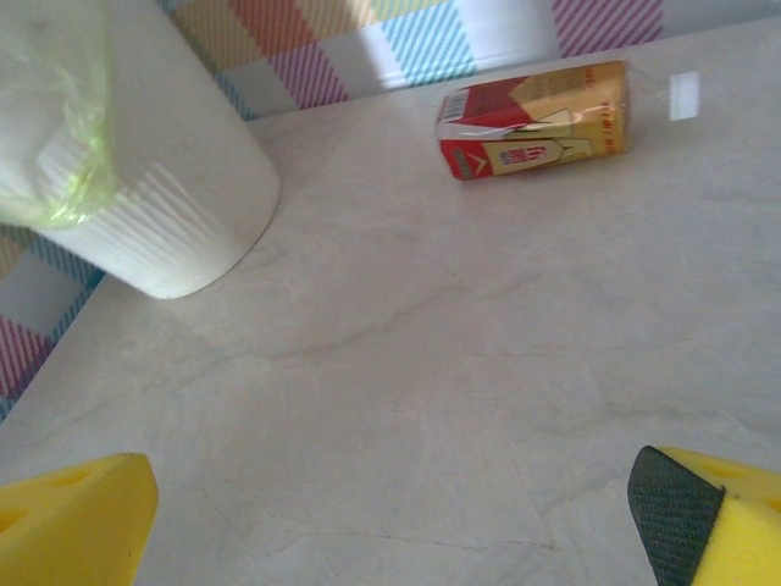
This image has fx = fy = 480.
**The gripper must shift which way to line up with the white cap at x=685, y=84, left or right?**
Looks like right.

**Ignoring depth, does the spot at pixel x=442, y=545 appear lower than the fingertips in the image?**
Yes.

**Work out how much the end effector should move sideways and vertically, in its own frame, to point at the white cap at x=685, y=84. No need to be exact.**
You'd move 8 inches right and 2 inches up.

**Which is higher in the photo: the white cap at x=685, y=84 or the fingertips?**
In the photo, the white cap at x=685, y=84 appears higher than the fingertips.

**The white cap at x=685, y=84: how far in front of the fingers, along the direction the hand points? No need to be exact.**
Close to 11 inches.

